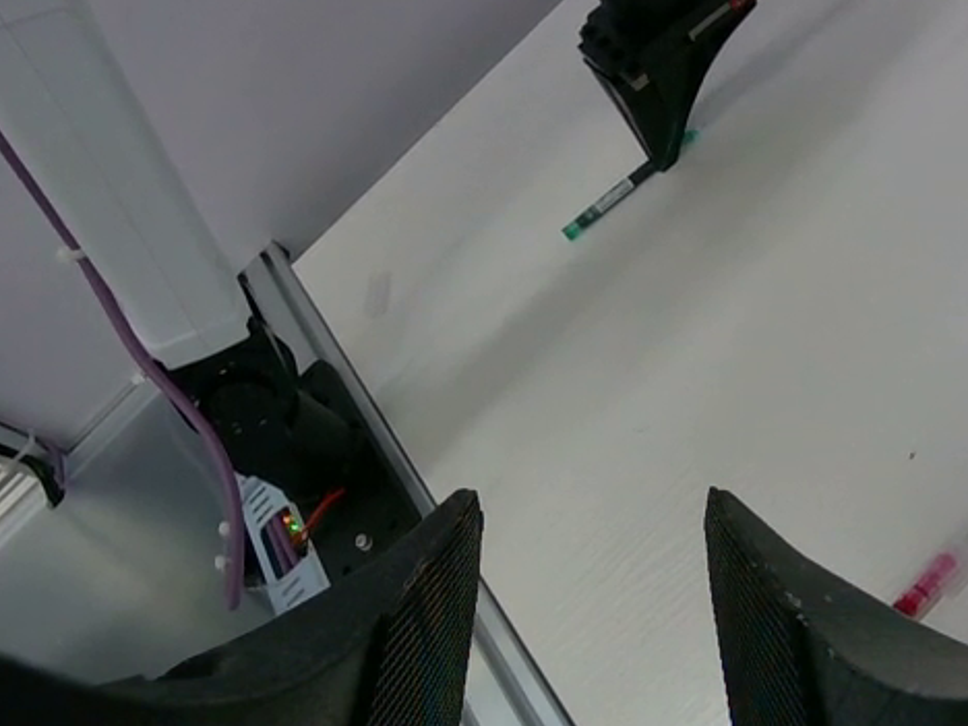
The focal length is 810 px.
Report the depth value at the green pen. Tell me briefly.
Answer:
558 mm from the camera.
To grab the green pen, do I steer left or right? Tell me briefly.
Answer:
Hmm, right.
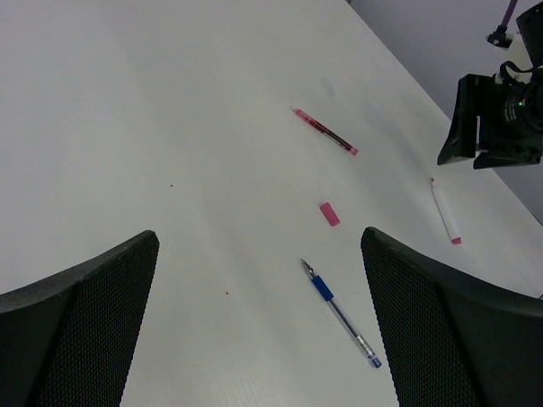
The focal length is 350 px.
Report the depth value at the blue pen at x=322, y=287. Tell me briefly.
Answer:
394 mm from the camera.
To grab the blue pen, do I steer left or right? Tell me briefly.
Answer:
Hmm, right.
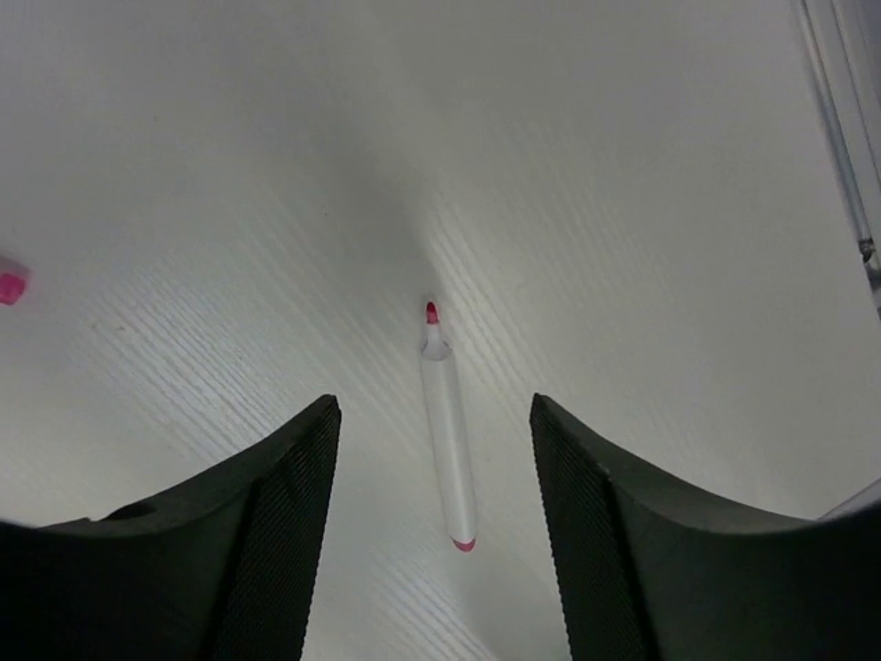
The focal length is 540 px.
Report the depth value at the white pen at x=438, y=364. Tell me briefly.
Answer:
215 mm from the camera.
